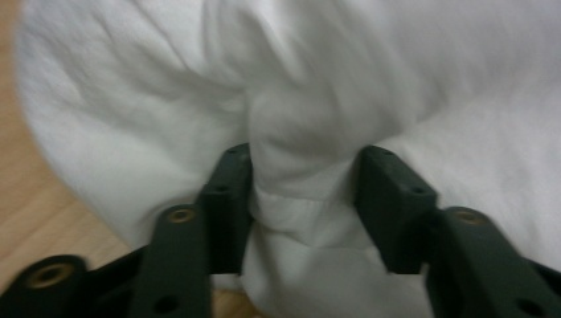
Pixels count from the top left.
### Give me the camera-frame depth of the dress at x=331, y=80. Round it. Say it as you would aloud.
Ten centimetres.

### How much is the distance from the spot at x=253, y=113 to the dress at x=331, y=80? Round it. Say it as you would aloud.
Three centimetres.

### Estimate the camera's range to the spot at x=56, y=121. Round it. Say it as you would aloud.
Eleven centimetres.

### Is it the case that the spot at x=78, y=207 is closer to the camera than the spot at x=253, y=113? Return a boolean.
False

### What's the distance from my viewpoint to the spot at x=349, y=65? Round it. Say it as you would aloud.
Ten centimetres.

